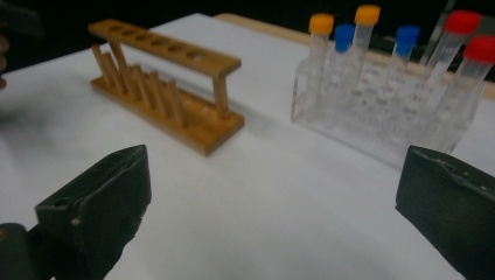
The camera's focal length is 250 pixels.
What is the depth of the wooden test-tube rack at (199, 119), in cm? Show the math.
True size ≈ 10.0 cm
Edge pixels: (151, 122), (177, 40)
Size in the image = √((177 - 151)² + (122 - 40)²) = 86 px
Depth = focal length · true size / size in the image = 250 · 10.0 / 86 = 29.1 cm
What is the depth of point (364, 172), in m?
0.252
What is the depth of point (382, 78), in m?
0.251
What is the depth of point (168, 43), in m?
0.289
